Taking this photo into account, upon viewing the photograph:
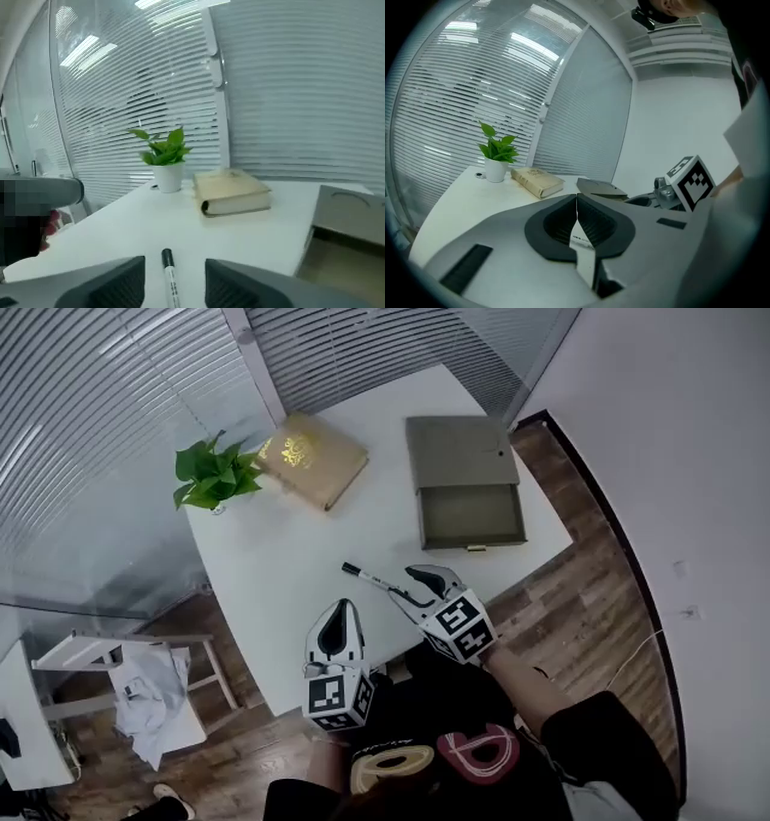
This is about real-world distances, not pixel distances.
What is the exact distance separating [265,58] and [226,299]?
0.579m

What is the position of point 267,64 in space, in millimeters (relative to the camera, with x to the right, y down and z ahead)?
(233, -284, 446)

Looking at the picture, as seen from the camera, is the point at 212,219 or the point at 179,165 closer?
the point at 212,219

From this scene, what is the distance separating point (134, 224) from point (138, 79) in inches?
22.37

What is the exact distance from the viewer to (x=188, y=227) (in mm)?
285

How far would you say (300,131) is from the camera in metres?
0.444

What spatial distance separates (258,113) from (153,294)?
0.530 m

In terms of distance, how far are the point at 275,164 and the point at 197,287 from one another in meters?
0.457

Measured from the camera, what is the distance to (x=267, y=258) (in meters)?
0.182

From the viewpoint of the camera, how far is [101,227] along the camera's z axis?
0.303m

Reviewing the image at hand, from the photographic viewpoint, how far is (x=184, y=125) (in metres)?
0.579

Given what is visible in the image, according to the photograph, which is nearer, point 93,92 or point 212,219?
point 212,219

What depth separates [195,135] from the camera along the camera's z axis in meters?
0.573

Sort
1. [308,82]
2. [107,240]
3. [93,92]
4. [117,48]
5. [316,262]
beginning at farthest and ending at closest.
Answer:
[93,92] → [117,48] → [308,82] → [107,240] → [316,262]

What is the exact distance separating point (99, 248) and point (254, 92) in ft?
1.920

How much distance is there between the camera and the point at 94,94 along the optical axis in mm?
720

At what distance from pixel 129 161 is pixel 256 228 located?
638 millimetres

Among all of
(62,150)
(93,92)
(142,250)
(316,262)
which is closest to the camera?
(316,262)

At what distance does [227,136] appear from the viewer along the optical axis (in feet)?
1.694

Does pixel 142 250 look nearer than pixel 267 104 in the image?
Yes

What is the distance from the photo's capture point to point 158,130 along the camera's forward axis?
2.049ft

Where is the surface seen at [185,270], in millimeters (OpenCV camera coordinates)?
(-7, 163, 178)

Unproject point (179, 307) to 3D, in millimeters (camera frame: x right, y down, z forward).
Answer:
(-12, 168, 119)
